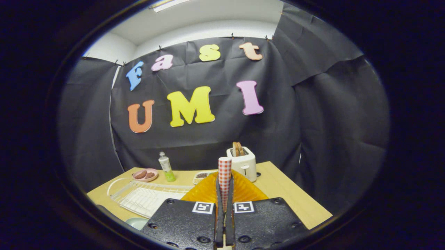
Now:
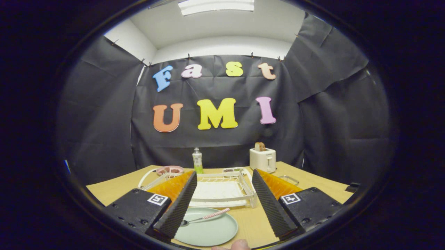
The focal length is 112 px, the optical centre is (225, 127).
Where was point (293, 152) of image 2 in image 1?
[287, 147]
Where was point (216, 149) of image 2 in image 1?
[192, 149]
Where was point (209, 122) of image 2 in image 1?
[181, 118]
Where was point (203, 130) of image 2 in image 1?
[176, 127]
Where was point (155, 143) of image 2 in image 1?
[134, 145]
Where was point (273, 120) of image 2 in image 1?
[260, 109]
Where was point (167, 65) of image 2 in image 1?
[138, 61]
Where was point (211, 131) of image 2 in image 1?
[185, 127]
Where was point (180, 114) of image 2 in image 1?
[152, 112]
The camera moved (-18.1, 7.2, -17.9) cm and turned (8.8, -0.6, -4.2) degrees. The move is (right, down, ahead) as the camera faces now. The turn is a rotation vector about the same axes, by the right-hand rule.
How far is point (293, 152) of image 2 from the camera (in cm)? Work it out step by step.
Match in image 1: (287, 147)
Lens distortion: too large to triangulate
Depth by eye ≈ 94.9 cm
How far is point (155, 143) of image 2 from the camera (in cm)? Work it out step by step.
Match in image 1: (134, 145)
Lens distortion: too large to triangulate
Depth by eye ≈ 94.8 cm
